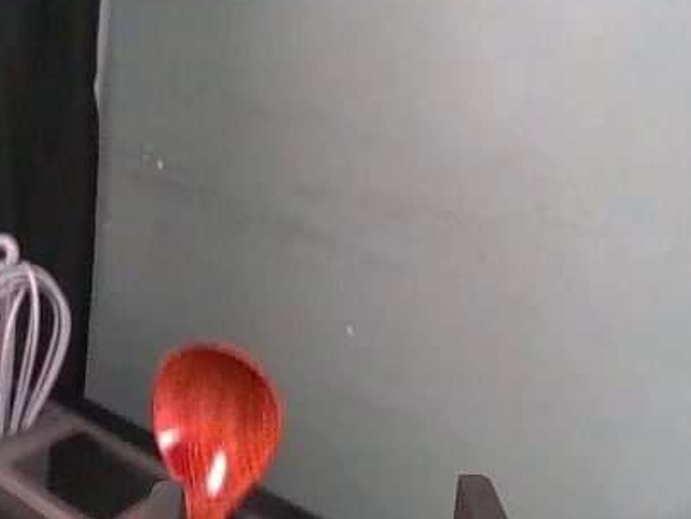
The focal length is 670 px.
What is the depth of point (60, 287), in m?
1.020
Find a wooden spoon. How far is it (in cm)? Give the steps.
Pixel: (214, 403)
Edges: (166, 465), (268, 465)
Size in pixels = 268 - 166 = 102 px
Physical size ≈ 4.6 cm
Depth = focal length * physical size / size in pixels = 670 * 4.6 / 102 = 30.2 cm
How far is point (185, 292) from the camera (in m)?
0.982
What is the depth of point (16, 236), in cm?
99.1
